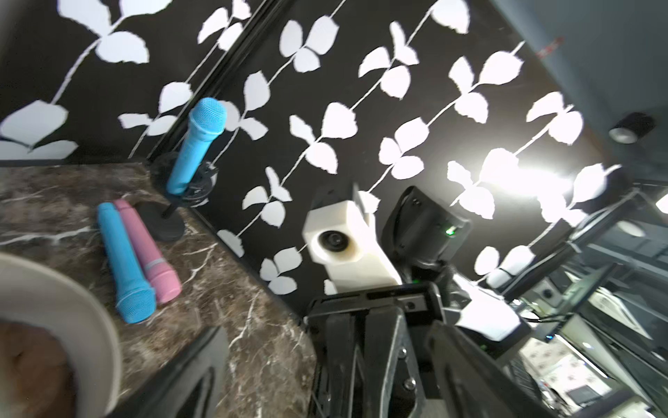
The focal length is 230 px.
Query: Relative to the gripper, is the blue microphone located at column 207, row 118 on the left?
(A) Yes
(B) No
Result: (A)
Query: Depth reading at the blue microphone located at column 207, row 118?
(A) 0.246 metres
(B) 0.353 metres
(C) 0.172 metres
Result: (B)
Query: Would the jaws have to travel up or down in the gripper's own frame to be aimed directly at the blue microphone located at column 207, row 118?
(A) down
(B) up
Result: (B)
